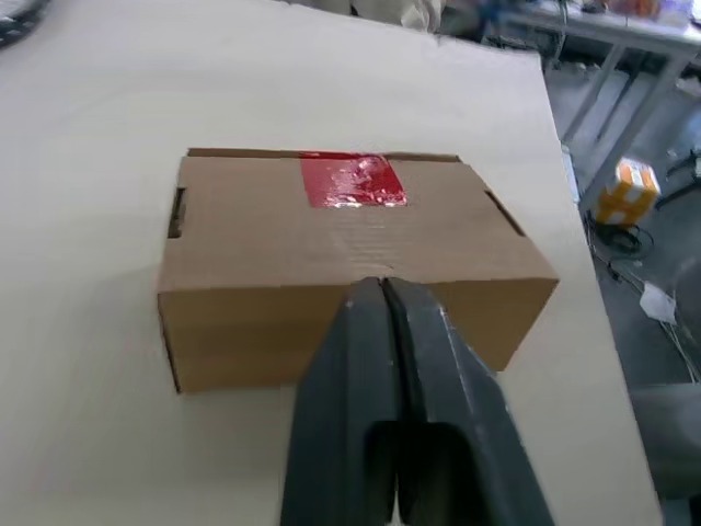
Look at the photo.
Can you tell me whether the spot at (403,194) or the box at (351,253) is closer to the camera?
The box at (351,253), I think.
